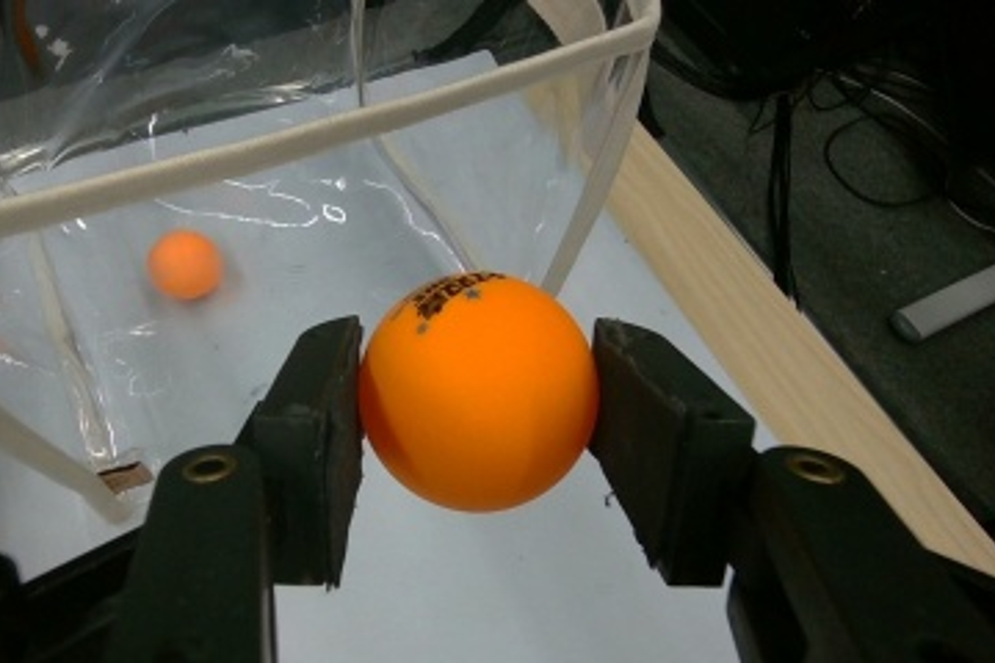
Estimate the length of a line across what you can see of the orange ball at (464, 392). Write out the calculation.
Real span ≈ 3.5 cm
Opposite edges: (360, 392), (598, 392)
Span in pixels = 598 - 360 = 238 px
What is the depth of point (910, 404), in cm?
109.9
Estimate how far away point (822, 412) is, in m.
0.39
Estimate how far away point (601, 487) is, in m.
0.33
